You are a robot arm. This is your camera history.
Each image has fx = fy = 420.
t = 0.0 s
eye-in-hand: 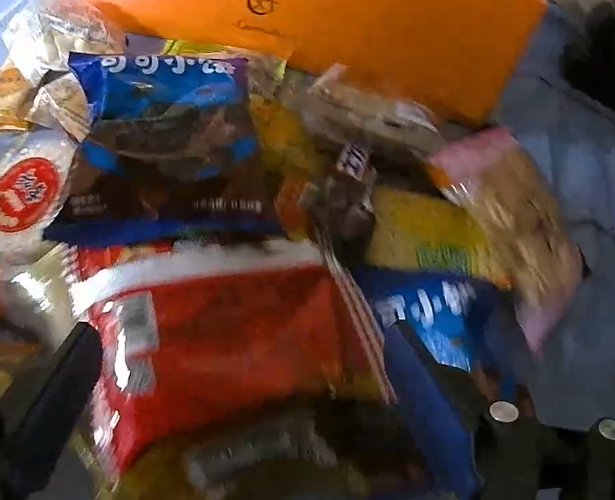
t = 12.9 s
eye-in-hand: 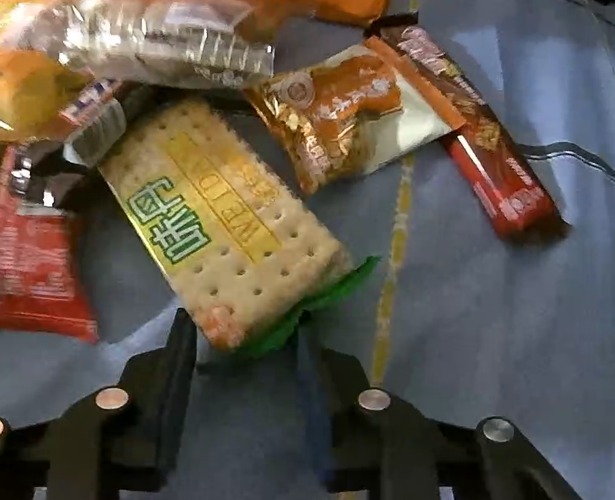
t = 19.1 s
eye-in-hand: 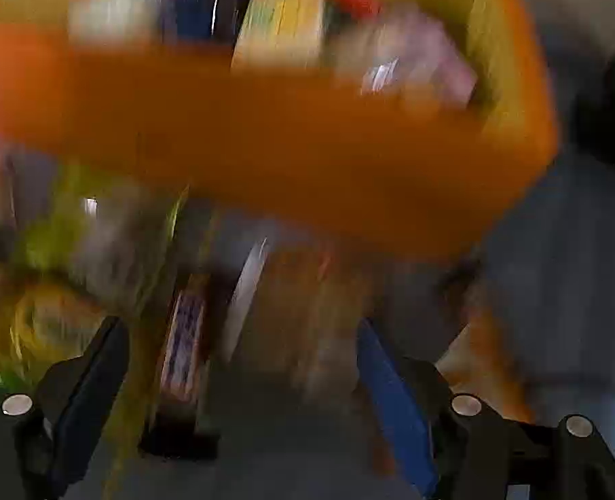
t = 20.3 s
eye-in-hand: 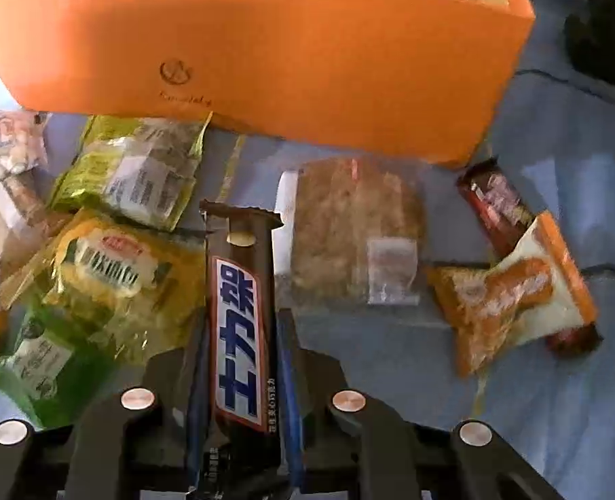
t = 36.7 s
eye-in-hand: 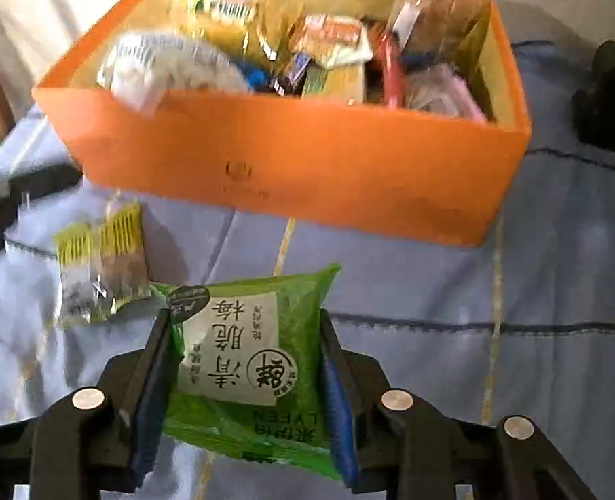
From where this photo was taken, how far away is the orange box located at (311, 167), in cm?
Depth: 25.1 centimeters.

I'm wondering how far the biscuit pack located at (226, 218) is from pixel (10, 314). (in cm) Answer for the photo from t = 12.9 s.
It's about 8.5 centimeters.

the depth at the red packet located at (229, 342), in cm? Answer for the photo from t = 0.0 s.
13.2 centimeters or so.

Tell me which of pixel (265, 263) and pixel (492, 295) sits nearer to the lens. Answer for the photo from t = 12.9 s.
Pretty sure it's pixel (265, 263).

